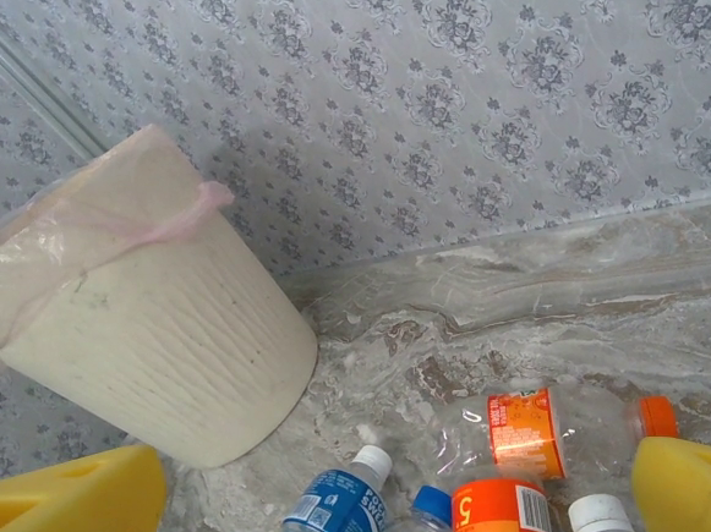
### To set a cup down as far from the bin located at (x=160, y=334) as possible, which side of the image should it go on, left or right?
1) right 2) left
1

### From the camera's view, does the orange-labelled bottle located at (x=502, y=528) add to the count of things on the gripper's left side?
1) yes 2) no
2

